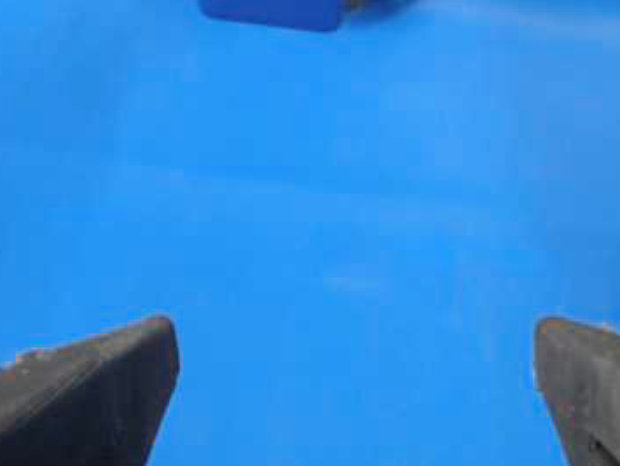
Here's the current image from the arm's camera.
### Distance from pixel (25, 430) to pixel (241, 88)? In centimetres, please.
54.5 centimetres.

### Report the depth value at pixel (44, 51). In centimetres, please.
64.0 centimetres.

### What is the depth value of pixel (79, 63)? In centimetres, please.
63.6 centimetres.

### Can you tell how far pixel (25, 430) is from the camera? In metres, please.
0.105 metres.

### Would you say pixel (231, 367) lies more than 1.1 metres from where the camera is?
No.

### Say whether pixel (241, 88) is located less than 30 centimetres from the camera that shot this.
No.

